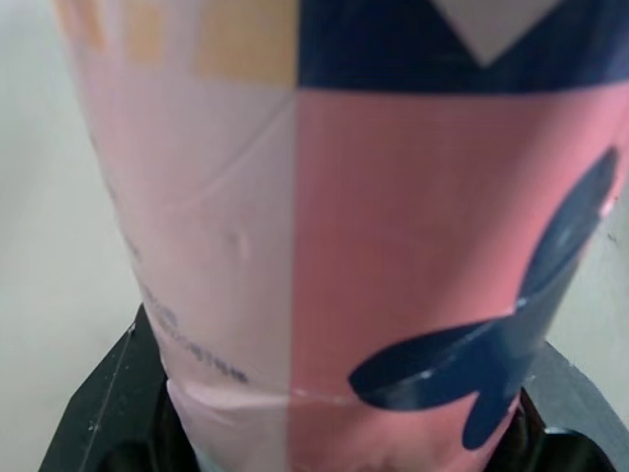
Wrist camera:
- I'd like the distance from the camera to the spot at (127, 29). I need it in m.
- The depth is 0.037 metres.
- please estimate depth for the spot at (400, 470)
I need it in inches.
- It's roughly 2.1 inches from the lens.
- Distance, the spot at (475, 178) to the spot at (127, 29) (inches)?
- Around 1.1 inches, point to point.
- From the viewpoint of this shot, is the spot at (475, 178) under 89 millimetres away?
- Yes
